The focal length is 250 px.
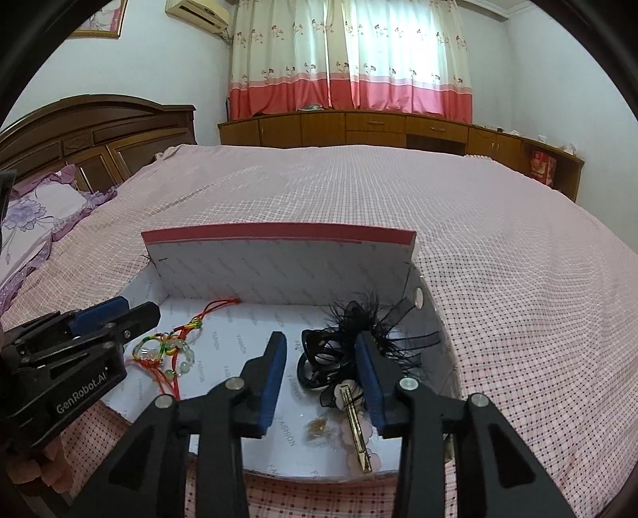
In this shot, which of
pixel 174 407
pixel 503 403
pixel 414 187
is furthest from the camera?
pixel 414 187

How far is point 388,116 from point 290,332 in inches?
84.13

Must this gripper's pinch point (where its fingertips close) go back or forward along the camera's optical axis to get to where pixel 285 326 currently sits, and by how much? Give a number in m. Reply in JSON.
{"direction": "forward", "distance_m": 0.086}

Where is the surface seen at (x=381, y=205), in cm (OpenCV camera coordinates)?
(11.1, -12.8, 41.8)

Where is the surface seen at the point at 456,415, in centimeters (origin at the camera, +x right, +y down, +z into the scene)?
(4.6, 4.7, 6.3)

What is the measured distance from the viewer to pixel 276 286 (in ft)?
0.75

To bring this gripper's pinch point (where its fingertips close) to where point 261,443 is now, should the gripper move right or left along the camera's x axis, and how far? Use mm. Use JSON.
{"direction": "left", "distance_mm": 38}

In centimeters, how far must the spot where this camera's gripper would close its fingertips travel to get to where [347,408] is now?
4.6

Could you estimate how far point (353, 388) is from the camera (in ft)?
0.45

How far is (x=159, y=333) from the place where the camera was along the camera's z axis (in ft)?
0.65

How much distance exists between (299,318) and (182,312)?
130 millimetres

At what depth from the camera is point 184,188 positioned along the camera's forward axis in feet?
2.09

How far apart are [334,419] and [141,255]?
373mm

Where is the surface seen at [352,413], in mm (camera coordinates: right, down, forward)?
(20, 81, 128)

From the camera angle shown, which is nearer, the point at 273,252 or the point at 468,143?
the point at 273,252

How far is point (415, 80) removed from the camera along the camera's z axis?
1.70 metres

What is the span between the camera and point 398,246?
181 millimetres

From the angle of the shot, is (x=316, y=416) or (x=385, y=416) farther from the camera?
(x=316, y=416)

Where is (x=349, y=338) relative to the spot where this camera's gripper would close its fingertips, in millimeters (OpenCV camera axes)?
(18, 4, 25)

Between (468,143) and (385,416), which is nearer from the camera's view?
(385,416)

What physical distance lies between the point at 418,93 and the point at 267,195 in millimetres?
2357

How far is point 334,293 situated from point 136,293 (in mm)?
210

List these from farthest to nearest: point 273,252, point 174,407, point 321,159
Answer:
point 321,159 > point 273,252 > point 174,407

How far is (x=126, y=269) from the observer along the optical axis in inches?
11.42

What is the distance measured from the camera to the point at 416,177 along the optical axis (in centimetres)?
57.8

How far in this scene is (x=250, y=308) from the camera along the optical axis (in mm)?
237

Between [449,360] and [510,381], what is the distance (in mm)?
83
